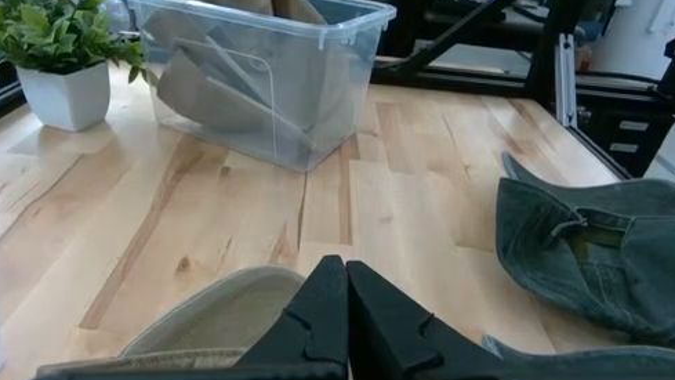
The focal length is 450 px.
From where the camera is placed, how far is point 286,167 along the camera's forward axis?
0.491 metres

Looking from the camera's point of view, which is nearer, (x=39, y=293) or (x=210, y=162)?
(x=39, y=293)

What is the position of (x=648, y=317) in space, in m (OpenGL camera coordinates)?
(0.232, -0.095, -0.344)

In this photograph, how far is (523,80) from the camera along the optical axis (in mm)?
947

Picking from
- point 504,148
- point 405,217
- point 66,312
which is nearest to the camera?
point 66,312

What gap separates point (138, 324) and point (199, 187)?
168 mm

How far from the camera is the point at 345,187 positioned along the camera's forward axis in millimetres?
468

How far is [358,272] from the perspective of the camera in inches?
3.83

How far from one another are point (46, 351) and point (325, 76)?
0.333 meters

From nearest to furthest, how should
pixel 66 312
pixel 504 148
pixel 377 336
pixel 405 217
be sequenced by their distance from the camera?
pixel 377 336 → pixel 66 312 → pixel 405 217 → pixel 504 148

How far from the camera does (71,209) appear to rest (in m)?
0.368

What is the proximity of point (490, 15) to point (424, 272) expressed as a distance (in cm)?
67.6

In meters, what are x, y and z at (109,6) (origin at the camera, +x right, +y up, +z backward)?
(-0.268, 0.217, -0.512)

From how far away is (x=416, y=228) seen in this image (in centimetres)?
41.4

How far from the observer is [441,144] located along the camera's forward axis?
0.595 m

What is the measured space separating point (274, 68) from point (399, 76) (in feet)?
1.372

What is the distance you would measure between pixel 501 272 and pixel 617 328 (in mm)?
87

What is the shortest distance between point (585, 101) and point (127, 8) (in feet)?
3.014

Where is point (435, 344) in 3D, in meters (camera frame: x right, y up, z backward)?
(0.014, -0.023, -0.066)

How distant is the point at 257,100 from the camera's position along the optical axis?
491 millimetres

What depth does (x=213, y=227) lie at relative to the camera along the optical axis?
37.6 cm

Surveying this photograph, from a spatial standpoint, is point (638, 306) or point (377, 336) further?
point (638, 306)
